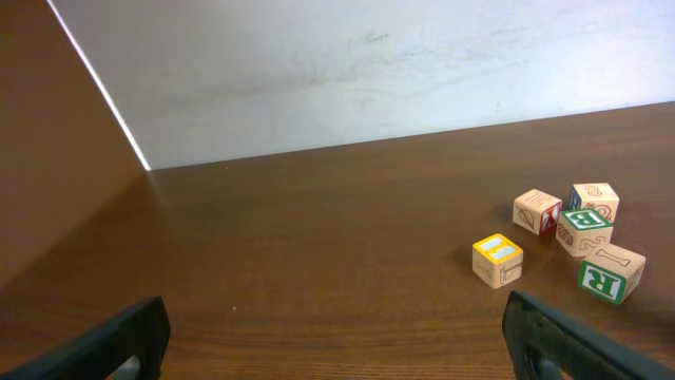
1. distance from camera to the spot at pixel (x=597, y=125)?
20.1 in
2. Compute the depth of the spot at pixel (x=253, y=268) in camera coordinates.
15.2 in
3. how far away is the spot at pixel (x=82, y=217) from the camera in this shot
23.1 in
